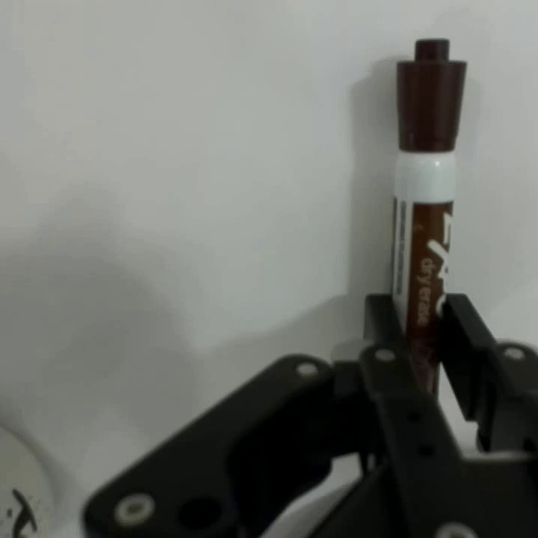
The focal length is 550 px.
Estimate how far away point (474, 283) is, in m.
0.181
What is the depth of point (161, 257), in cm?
17.8
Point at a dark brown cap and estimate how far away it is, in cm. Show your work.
Position in the image: (429, 75)
Edge pixels: (431, 39), (431, 151)
Span in pixels = 151 - 39 = 112 px
True span ≈ 2.9 cm
Distance = focal length × true span / span in pixels = 550 × 2.9 / 112 = 14.2 cm
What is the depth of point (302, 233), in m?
0.175
